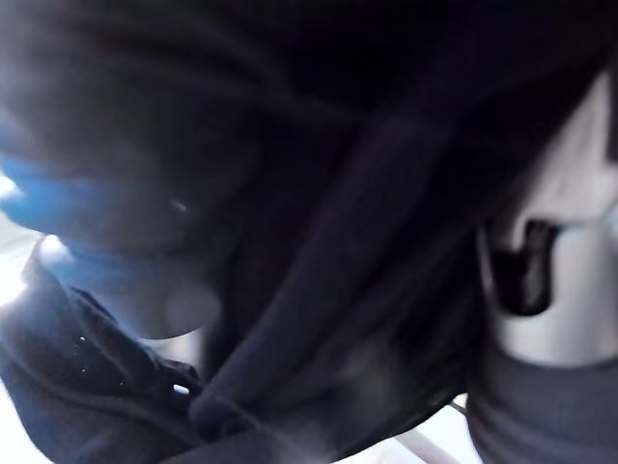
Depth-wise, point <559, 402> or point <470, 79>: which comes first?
Point <470, 79>.
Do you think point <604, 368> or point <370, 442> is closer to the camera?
Point <604, 368>.
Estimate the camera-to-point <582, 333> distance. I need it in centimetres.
9.4 cm.
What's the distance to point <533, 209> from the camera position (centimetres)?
9.2 cm.
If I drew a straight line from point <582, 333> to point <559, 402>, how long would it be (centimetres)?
2.4 cm.
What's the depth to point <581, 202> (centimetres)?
8.6 cm.
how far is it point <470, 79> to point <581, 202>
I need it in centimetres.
7.6 cm.
